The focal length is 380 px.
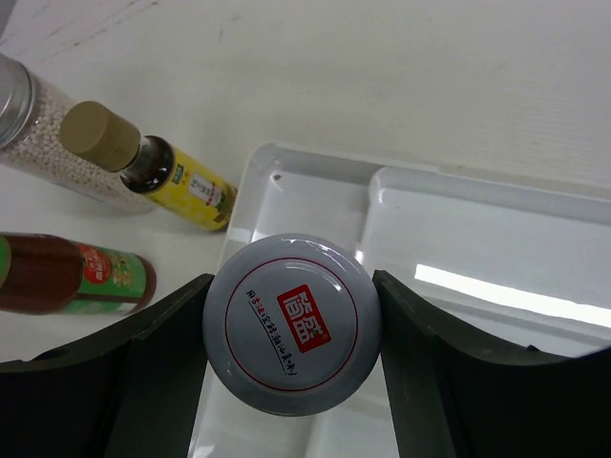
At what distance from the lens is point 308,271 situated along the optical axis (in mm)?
118

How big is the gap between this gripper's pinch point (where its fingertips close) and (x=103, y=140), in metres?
0.115

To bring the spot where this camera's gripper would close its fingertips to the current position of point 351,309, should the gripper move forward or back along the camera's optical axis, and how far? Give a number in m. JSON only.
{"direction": "back", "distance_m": 0.032}

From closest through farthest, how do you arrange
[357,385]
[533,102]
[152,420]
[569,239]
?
[152,420]
[357,385]
[569,239]
[533,102]

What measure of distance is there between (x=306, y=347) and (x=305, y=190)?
0.204 metres

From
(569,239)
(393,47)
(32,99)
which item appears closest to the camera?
(32,99)

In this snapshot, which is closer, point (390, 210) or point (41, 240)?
point (41, 240)

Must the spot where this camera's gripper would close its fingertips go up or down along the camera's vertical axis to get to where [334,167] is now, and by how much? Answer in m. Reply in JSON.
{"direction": "up", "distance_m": 0.069}

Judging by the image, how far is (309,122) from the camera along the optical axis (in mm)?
322

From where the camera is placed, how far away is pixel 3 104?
7.82 inches

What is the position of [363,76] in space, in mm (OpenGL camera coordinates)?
(48, 133, -320)

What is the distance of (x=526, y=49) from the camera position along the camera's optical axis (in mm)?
294

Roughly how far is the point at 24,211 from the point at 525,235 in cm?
45.4

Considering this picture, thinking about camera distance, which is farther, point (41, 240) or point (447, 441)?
point (41, 240)

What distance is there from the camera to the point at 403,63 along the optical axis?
0.315 metres

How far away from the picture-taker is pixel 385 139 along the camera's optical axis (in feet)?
0.996

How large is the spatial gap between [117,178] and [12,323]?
0.197m

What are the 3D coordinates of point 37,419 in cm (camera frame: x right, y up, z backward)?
(-3.9, -2.7, -5.4)

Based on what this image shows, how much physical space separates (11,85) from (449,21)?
31.8 cm

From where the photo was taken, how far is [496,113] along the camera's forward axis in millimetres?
288

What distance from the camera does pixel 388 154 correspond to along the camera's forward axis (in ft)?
0.986

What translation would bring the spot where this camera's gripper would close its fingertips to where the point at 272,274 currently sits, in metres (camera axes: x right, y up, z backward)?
(-0.006, 0.006, 0.030)

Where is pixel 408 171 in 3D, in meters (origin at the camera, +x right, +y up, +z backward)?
(0.068, 0.041, -0.254)

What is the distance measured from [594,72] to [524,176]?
97 millimetres

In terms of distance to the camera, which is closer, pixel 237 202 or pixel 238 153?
pixel 237 202

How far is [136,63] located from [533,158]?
1.244 feet

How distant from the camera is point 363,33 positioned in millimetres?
330
